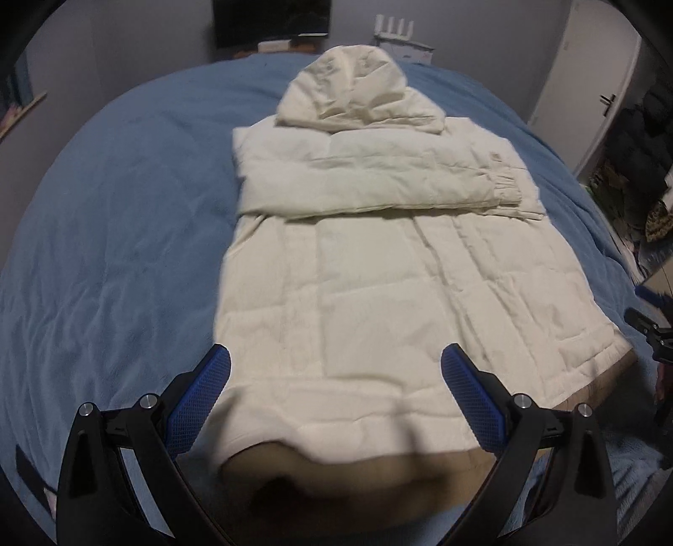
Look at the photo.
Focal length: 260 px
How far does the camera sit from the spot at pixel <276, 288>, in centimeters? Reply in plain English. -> From the viewpoint of this photo, the spot at pixel <276, 288> is 24.3 centimeters away.
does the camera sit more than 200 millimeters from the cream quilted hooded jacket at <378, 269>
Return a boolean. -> True
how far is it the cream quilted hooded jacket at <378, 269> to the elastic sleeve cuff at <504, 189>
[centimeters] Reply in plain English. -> The estimated distance from the elastic sleeve cuff at <504, 189> to the cream quilted hooded jacket at <378, 269> is 28.7 centimeters.
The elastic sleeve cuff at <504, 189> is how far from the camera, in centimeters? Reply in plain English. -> The elastic sleeve cuff at <504, 189> lies at roughly 34.6 centimeters from the camera.
